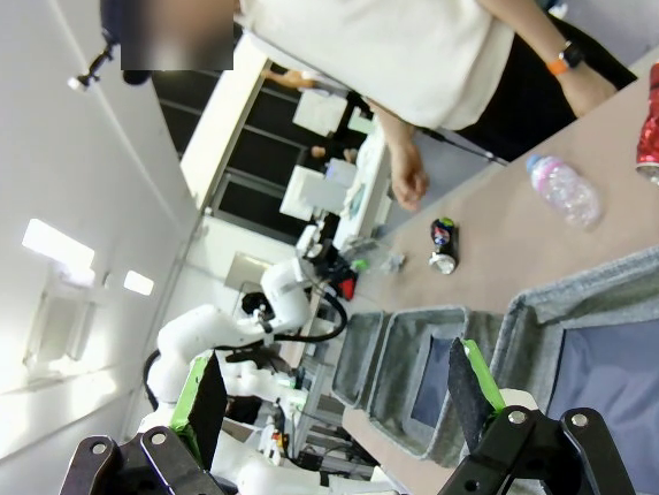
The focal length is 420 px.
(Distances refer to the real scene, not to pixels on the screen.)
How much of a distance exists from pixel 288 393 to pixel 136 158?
234.6cm

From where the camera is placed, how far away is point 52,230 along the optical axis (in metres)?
2.330

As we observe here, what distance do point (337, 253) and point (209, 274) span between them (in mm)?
5462

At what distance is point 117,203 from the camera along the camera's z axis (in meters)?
3.266

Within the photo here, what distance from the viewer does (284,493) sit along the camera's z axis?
0.876m

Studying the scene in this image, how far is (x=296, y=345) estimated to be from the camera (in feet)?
8.113

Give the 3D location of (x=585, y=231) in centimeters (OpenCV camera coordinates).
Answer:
(31.5, -1.9, 45.4)

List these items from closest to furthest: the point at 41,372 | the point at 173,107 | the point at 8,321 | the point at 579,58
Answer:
the point at 579,58
the point at 8,321
the point at 41,372
the point at 173,107

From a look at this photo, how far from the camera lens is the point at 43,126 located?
1893 mm

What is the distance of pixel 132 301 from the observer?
4.300m

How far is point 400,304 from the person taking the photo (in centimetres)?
104.5

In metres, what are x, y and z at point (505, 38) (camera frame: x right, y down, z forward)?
(0.302, -0.355, 0.618)

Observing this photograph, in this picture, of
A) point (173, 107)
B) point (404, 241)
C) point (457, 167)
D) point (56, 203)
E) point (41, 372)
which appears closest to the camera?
point (404, 241)

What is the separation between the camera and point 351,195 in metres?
2.488

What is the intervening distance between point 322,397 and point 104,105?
2411 mm

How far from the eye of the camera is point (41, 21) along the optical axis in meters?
1.511

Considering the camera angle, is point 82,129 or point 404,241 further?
point 82,129

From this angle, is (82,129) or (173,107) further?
(173,107)

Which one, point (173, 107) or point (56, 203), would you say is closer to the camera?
point (56, 203)

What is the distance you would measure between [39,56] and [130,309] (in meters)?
3.201

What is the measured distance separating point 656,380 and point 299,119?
6900mm

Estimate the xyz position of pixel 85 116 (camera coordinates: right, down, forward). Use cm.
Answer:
(-155.2, -83.4, 229.9)

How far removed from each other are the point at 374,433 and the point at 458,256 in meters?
0.437
